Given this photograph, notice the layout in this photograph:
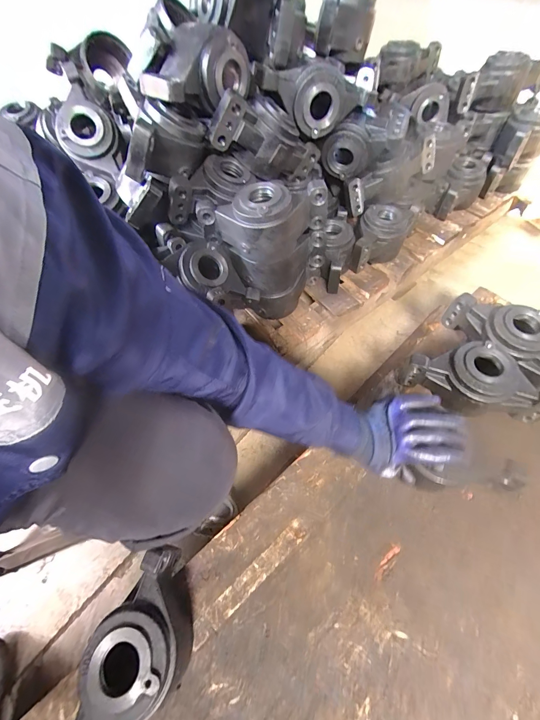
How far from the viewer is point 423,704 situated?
0.390 m

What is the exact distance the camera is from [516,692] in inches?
15.35

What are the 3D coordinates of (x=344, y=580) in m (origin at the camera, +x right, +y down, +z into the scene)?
(0.111, 0.326, 0.456)

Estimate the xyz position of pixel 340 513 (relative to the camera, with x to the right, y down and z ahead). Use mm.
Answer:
(114, 248, 499)

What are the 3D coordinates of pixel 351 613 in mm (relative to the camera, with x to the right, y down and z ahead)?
(115, 359, 438)

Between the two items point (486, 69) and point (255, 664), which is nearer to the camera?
point (255, 664)

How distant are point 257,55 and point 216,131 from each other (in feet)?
0.748

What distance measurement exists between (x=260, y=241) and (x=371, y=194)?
402 millimetres

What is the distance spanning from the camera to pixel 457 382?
1.702ft

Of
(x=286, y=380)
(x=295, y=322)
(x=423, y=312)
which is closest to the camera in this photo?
(x=286, y=380)

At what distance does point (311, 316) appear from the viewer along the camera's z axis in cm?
71.8

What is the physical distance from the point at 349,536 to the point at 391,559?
6.6 centimetres

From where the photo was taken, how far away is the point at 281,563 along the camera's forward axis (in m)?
0.472

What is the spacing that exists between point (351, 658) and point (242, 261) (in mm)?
644

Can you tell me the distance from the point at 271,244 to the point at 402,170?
15.87 inches

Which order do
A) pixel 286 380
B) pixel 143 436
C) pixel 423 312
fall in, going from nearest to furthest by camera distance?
pixel 143 436 < pixel 286 380 < pixel 423 312

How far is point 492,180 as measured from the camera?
0.833 metres

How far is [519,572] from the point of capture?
45.0 centimetres

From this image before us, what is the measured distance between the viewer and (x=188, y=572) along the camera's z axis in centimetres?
47.5

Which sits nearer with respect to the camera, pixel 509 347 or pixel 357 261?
pixel 509 347

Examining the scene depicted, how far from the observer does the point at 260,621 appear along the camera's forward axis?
1.434ft

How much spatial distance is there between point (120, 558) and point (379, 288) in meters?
0.805

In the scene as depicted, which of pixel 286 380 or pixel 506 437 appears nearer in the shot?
pixel 286 380
